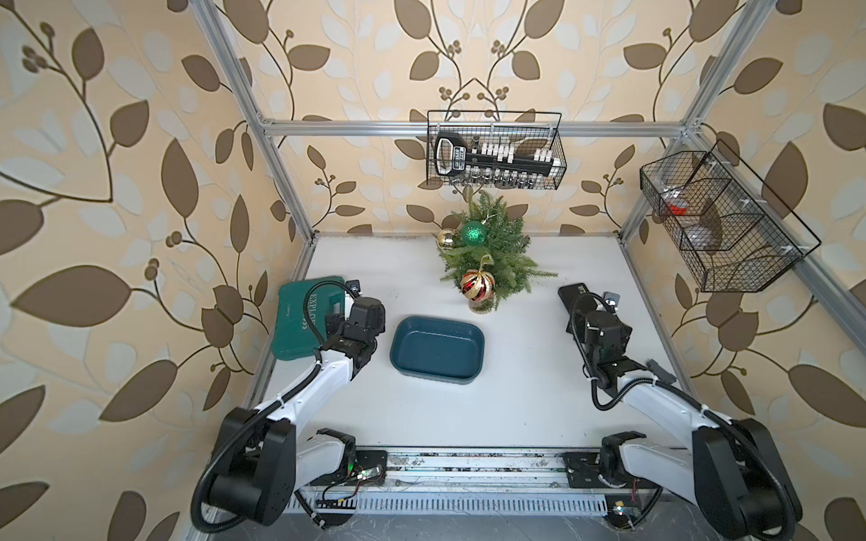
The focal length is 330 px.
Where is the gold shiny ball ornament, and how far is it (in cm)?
(447, 239), 79.9 cm
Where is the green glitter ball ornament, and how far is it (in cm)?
(474, 233), 71.8 cm
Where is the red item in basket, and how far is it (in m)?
(677, 206), 0.827 m
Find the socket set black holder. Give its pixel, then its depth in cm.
(452, 157), 86.8 cm
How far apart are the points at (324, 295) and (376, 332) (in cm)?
28.3
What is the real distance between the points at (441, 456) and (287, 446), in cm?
46.2
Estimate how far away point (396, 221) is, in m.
1.230
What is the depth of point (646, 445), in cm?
61.7
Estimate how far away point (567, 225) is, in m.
1.250
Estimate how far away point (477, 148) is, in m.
0.840
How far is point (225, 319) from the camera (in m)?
0.825
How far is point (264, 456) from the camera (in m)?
0.412
